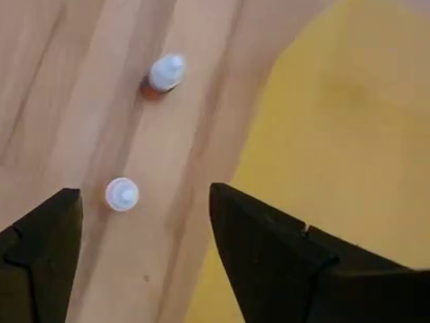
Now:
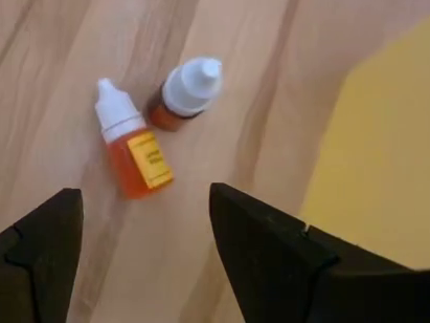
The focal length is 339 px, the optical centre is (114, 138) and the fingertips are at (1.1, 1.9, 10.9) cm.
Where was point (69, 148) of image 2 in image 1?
[90, 118]
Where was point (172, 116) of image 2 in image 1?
[155, 92]
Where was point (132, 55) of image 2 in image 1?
[128, 51]
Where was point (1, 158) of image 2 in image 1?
[46, 126]
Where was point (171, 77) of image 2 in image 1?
[154, 66]
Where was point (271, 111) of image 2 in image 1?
[222, 88]
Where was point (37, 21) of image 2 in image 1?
[65, 28]
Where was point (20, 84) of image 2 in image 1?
[56, 74]
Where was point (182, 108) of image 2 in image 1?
[161, 86]
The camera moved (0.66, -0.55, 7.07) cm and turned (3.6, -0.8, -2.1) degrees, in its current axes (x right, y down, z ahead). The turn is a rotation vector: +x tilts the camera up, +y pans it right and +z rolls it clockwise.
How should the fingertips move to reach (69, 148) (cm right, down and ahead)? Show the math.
Same point in image 1: (90, 118)
Lens distortion: small
With the camera's turn undone = (90, 118) rotated by (-3.6, 0.8, 2.1) degrees = (95, 139)
Shift in x = 95 − 69 = 26 px
Pixels from centre = 95 − 114 = -19 px
Depth = (focal length × move right − pixels from centre × move ahead) ÷ shift = (339 × 0.66 − (-19) × 7.07) ÷ 26 = (223.74 − (-134.33)) ÷ 26 = 358.07 ÷ 26 = 13.8 cm
Right of the camera = (x − centre x) × depth ÷ focal length = (69 − 114) × 13.8 ÷ 339 = -1.8 cm
Down from the camera = (y − centre y) × depth ÷ focal length = (148 − 138) × 13.8 ÷ 339 = 0.4 cm
Offset = (right, down, depth) − fingertips = (-1.8, 0.4, 13.8) − (1.1, 1.9, 10.9) = (-2.9, -1.5, 2.9) cm
Between the fingers? no
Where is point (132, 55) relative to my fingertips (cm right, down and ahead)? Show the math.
Same point in image 1: (128, 51)
Lens distortion: small
With the camera's turn undone = (128, 51) rotated by (-3.6, 0.8, 2.1) degrees = (135, 74)
Shift in y = 74 − 55 = 19 px
Pixels from centre = 74 − 138 = -64 px
Depth = (focal length × move down − pixels from centre × move ahead) ÷ shift = (339 × (-0.55) − (-64) × 7.07) ÷ 19 = (-186.45 − (-452.48)) ÷ 19 = 266.03 ÷ 19 = 14.0 cm
Right of the camera = (x − centre x) × depth ÷ focal length = (132 − 114) × 14.0 ÷ 339 = 0.7 cm
Down from the camera = (y − centre y) × depth ÷ focal length = (55 − 138) × 14.0 ÷ 339 = -3.4 cm
Offset = (right, down, depth) − fingertips = (0.7, -3.4, 14.0) − (1.1, 1.9, 10.9) = (-0.4, -5.3, 3.1) cm
Between the fingers? no
